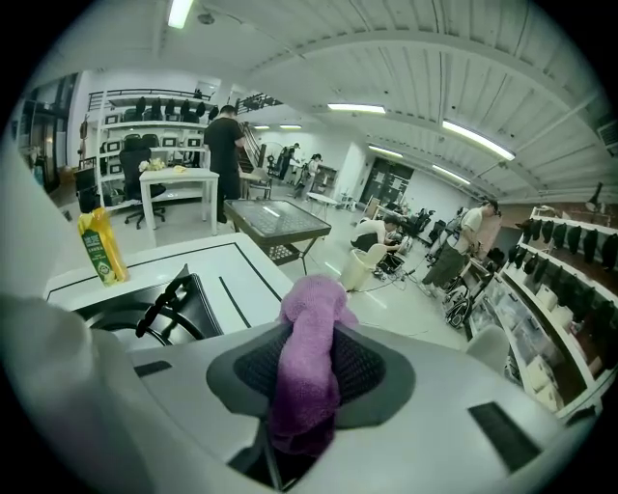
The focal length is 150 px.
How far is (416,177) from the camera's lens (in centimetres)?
415.4

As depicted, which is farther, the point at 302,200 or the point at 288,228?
the point at 302,200

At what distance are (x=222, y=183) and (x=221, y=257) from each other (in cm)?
173.6

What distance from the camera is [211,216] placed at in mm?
1570

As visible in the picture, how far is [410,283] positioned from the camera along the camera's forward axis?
2132mm

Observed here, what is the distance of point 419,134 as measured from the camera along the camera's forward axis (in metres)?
2.577

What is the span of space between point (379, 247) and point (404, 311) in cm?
98.8

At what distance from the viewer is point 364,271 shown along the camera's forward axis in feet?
4.484

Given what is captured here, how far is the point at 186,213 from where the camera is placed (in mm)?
1920

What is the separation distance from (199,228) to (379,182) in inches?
218.64

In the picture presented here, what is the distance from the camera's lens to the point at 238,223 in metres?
0.834

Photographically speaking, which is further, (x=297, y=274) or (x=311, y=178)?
(x=311, y=178)

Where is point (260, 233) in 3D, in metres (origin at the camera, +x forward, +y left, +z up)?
(0.719, 0.272, 0.076)

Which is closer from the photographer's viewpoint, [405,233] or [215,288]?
[215,288]

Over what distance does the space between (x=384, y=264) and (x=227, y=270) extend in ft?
7.725

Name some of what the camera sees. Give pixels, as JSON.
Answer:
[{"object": "bottle", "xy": [99, 248]}]

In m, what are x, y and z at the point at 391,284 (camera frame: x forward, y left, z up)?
(1.946, -1.145, -0.518)

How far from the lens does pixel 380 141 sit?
393.5 centimetres
